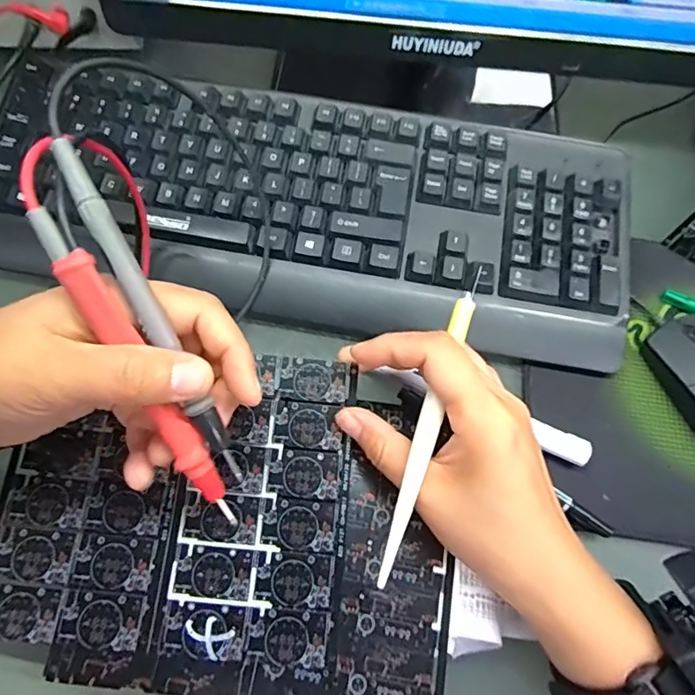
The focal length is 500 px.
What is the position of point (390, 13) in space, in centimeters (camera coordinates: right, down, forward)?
(2.7, -21.1, 31.9)

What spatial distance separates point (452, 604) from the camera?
9.41 inches

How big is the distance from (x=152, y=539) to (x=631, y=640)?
0.214 m

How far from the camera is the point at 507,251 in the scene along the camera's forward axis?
12.82 inches

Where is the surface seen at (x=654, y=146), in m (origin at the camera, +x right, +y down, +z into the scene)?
(0.273, -0.179, 0.459)

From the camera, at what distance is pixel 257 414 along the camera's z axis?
0.834 feet

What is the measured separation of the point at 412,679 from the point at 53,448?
201 mm

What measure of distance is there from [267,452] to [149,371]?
0.303ft

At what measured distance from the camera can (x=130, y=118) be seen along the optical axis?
0.334m

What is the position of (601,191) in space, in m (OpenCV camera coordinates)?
(0.168, -0.103, 0.341)

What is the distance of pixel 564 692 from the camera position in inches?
8.92

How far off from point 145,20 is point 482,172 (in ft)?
0.814

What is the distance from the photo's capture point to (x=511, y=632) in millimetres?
267

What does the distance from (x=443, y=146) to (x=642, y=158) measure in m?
0.240

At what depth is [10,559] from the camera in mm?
224

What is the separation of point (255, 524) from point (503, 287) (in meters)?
0.204

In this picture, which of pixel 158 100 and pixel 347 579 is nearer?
pixel 347 579

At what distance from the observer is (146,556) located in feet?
0.756

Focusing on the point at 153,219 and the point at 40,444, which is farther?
the point at 153,219

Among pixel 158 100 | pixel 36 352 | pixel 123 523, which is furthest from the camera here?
pixel 158 100

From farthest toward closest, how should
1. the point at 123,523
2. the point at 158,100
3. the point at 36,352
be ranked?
the point at 158,100 → the point at 123,523 → the point at 36,352

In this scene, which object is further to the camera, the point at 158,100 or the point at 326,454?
the point at 158,100

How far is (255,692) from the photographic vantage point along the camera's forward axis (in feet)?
0.709
